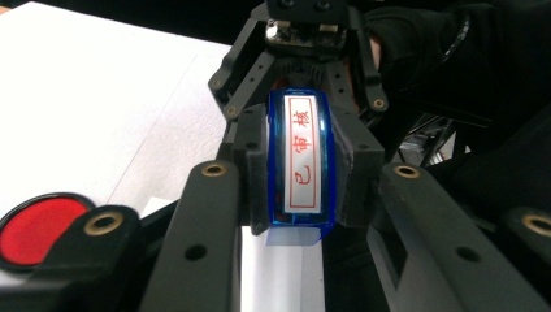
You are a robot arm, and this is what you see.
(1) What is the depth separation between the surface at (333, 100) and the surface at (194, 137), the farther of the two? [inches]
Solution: 6.9 inches
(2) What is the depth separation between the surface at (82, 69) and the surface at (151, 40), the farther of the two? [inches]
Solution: 3.6 inches
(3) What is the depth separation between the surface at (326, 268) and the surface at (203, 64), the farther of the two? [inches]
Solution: 7.9 inches
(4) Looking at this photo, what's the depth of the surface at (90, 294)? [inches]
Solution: 1.8 inches
